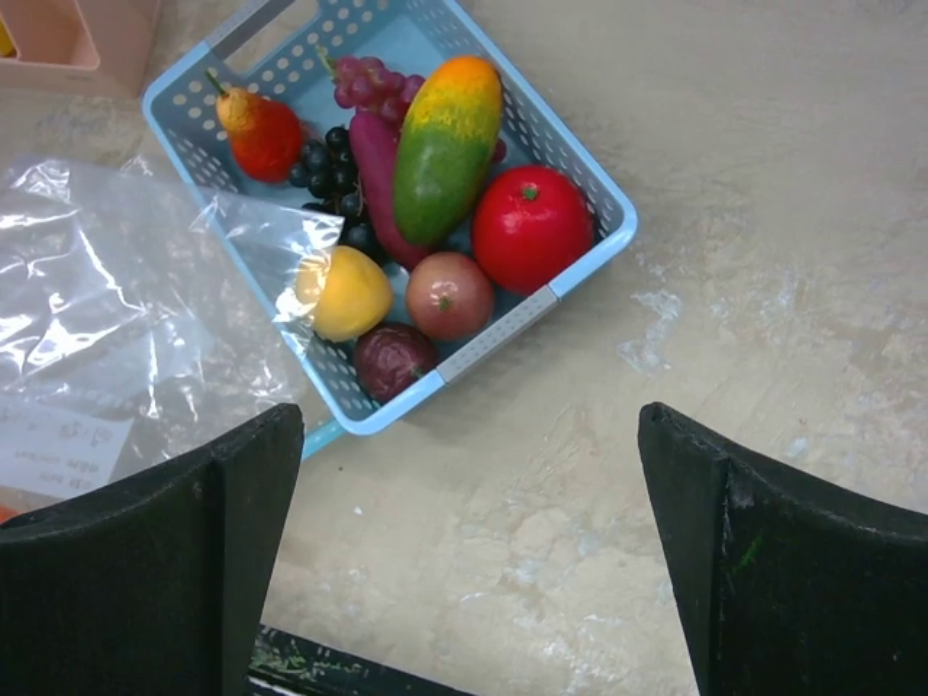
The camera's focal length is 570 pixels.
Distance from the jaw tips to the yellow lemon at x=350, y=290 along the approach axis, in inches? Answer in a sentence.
The gripper's remaining advance to be level with the yellow lemon at x=350, y=290 is 6.7 in.
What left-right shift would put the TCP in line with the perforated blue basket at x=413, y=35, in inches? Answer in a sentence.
Measured left/right from the fingertips, the perforated blue basket at x=413, y=35 sits 1.8 in to the left.
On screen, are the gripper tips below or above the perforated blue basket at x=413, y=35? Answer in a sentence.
The gripper tips appear below the perforated blue basket at x=413, y=35 in the image.
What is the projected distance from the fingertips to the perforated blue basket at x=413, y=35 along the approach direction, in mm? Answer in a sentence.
The along-axis distance from the fingertips to the perforated blue basket at x=413, y=35 works out to 398 mm.
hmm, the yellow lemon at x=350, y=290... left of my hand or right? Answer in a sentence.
Relative to the end effector, the yellow lemon at x=350, y=290 falls on the left.
